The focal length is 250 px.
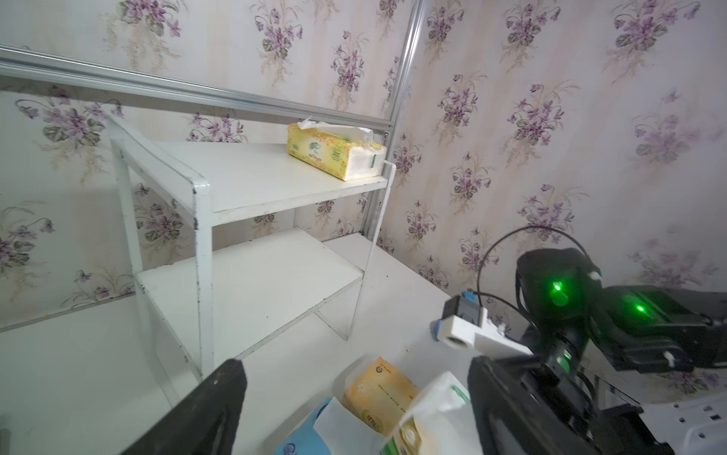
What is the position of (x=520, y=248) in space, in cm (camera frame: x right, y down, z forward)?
(44.7, 6.2, 70.5)

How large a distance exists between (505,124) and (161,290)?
0.818 meters

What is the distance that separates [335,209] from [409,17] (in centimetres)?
61.6

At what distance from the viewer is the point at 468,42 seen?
2.366 ft

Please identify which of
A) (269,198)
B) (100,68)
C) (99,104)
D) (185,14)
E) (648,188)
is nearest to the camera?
(269,198)

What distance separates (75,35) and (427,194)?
0.833 meters

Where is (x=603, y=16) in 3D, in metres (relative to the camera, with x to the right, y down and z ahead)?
(0.518, -0.412, 0.538)

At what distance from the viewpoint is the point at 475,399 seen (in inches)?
3.60

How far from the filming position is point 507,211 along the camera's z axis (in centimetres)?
71.6

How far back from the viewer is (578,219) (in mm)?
612

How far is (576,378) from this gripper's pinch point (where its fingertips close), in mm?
276

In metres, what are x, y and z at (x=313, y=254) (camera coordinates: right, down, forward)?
(-0.088, 0.054, 0.496)

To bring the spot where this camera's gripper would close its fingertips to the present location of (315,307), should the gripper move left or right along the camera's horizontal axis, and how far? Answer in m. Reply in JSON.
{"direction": "left", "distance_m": 0.065}

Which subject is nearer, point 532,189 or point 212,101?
point 212,101

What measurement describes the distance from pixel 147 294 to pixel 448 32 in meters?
0.923

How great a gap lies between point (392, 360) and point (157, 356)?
0.424 m

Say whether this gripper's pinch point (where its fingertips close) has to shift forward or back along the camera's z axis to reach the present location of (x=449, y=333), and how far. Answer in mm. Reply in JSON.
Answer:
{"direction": "forward", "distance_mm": 176}

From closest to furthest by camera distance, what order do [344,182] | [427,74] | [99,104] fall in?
[344,182], [99,104], [427,74]

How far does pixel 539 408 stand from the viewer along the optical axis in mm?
68

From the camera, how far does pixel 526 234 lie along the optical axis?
27.19 inches

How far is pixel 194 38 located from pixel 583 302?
2.235ft

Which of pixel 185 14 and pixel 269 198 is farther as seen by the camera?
pixel 185 14

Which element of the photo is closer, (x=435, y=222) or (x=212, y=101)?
(x=212, y=101)

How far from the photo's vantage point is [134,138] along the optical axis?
0.233 meters

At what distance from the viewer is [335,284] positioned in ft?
1.422

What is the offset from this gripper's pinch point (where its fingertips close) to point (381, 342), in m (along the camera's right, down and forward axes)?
(0.048, 0.192, 0.463)

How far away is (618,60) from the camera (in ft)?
1.749
